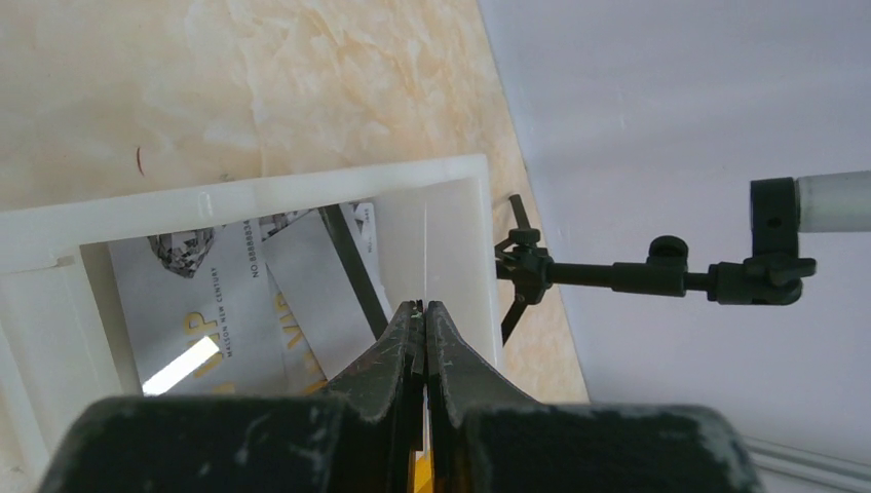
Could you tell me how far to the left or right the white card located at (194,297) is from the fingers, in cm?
I'd say 9.0 cm to the left.

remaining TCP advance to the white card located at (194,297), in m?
Roughly 0.016 m ahead of the tips.

